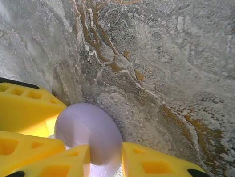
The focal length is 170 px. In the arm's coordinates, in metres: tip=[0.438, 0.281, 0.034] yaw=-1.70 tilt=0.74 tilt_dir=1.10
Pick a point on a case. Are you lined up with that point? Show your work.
Case: at (87, 129)
Going straight down, the gripper lands at: (105, 151)
Error right in the image ≈ -0.010 m
Error up in the image ≈ 0.010 m
Image right, in the arm's axes = (cos(yaw), sin(yaw)) = (cos(-1.70), sin(-1.70)) = (-0.129, -0.992)
Image up, in the arm's axes = (-sin(yaw), cos(yaw)) = (0.992, -0.129)
Move = error right * image right + error up * image up = -0.010 * (-0.129, -0.992) + 0.010 * (0.992, -0.129) = (0.011, 0.009) m
Goal = tip + move = (0.438, 0.281) + (0.011, 0.009) = (0.449, 0.290) m
Length of the move = sqrt(0.011^2 + 0.009^2) = 0.014 m
Lined up (within 0.02 m)? 0.014 < 0.02, so yes
